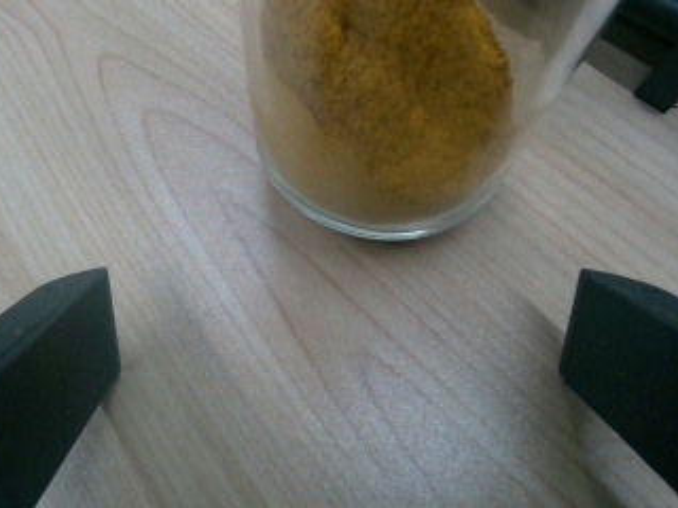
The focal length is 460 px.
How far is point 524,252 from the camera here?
140 mm

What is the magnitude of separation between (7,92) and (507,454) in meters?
0.187

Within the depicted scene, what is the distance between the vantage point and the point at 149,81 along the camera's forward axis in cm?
15.4

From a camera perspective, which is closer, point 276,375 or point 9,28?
point 276,375

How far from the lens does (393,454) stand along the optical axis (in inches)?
4.30

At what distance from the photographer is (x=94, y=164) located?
13.7 cm

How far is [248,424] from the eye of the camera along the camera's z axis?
0.108 m

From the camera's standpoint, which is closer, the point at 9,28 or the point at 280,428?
the point at 280,428

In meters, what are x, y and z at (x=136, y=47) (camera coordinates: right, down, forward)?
(-0.073, -0.075, 0.160)

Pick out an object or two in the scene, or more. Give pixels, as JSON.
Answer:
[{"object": "jar", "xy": [401, 106]}]

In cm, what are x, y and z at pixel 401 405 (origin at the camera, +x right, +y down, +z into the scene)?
(1.5, 3.7, 11.5)

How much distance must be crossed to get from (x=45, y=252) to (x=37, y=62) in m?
0.078

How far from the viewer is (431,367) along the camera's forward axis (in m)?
0.120

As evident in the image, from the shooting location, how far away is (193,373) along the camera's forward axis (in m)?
0.112

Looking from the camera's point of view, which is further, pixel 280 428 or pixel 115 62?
pixel 115 62

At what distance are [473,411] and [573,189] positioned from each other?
80 mm

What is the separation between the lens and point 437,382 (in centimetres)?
11.9
